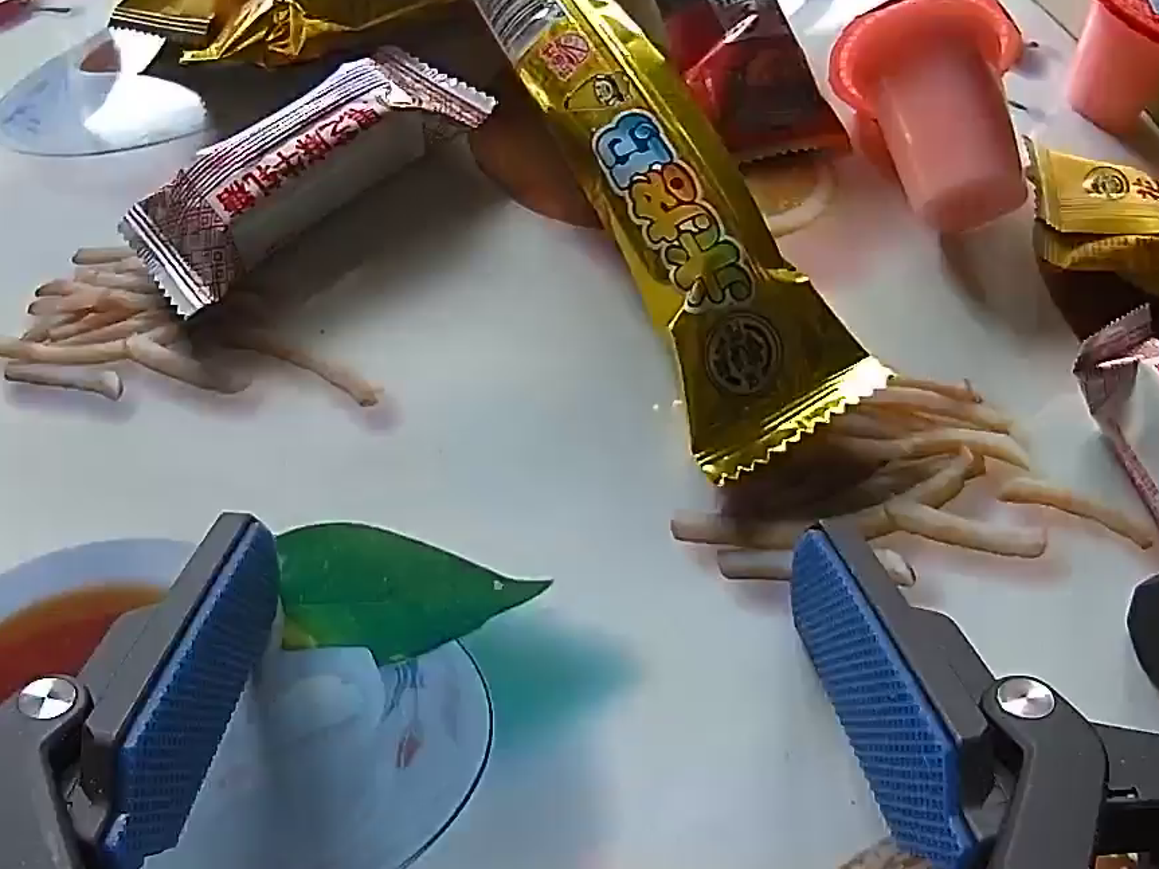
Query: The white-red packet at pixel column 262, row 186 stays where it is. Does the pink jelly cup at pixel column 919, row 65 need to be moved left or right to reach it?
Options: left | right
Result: left
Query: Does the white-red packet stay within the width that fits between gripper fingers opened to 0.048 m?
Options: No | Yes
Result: Yes
